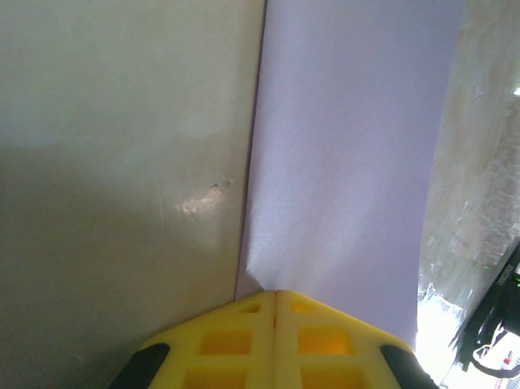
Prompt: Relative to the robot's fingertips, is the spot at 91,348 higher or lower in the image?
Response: Lower.

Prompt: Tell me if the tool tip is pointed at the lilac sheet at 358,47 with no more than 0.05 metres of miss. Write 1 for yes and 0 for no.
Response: 0

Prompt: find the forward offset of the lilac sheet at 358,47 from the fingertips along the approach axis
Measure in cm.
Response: About 2.7 centimetres.

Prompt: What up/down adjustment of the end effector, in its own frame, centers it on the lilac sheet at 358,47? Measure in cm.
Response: 6.5 centimetres up.

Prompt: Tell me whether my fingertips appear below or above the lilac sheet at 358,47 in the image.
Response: Below.

